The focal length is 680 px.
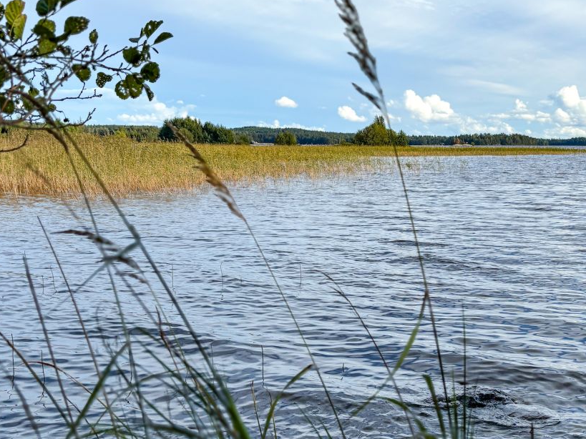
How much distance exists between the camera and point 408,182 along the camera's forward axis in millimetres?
31769

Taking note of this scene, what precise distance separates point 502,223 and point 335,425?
11.9 m

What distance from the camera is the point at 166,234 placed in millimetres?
13906

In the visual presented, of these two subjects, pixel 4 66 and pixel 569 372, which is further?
pixel 569 372

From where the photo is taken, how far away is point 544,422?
4781 mm

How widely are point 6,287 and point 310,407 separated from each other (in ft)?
18.4

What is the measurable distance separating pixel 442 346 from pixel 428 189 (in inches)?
860

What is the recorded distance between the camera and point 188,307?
7.97 meters

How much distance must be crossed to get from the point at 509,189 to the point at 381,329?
22456 mm

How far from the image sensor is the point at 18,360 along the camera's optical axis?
628cm

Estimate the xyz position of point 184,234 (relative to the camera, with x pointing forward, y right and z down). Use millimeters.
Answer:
(13928, -2166, 292)

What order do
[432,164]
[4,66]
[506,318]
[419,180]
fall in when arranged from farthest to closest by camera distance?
1. [432,164]
2. [419,180]
3. [506,318]
4. [4,66]

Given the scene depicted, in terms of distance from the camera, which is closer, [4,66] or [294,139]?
[4,66]

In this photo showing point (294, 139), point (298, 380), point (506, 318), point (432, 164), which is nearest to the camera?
point (298, 380)

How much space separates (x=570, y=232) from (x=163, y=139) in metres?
23.1

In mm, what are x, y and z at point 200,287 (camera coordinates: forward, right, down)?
(9119, -1203, 887)

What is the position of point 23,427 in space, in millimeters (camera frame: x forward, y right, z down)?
(4807, -1823, 1410)

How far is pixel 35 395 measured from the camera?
5.56 meters

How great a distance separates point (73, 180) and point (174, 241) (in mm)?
9764

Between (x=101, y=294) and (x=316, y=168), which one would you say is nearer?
(x=101, y=294)

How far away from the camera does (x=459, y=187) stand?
2851 centimetres

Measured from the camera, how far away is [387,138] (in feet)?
6.82

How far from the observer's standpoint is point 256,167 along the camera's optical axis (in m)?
30.6
